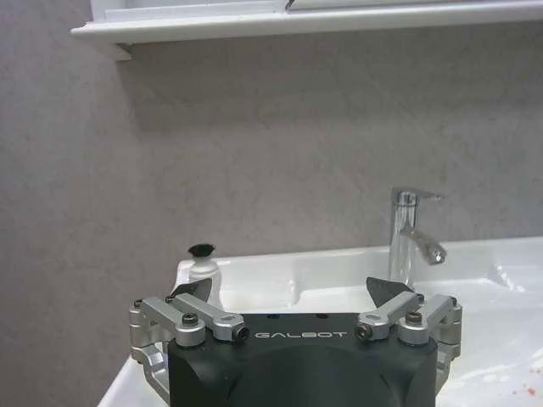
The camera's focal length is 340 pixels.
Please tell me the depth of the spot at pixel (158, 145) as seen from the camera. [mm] roughly 591 mm
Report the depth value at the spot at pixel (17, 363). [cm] roughly 66 cm
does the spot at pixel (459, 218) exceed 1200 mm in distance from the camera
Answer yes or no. no
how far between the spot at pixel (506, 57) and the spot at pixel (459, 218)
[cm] roughly 29 cm
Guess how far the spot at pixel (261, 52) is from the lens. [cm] roughly 57 cm
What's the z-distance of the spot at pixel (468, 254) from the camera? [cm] roughly 62 cm
